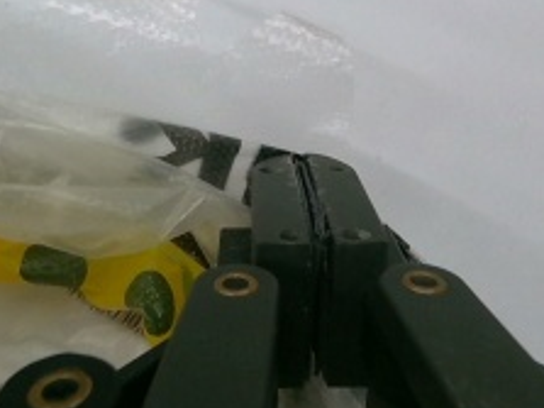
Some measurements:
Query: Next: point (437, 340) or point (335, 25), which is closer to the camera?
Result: point (437, 340)
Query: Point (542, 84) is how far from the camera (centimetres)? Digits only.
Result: 12.2
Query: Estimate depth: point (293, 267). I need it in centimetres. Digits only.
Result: 7.8
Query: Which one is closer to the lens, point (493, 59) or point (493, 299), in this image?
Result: point (493, 299)
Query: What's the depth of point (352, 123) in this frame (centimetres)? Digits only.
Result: 11.9
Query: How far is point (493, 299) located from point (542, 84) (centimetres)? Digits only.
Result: 5.4
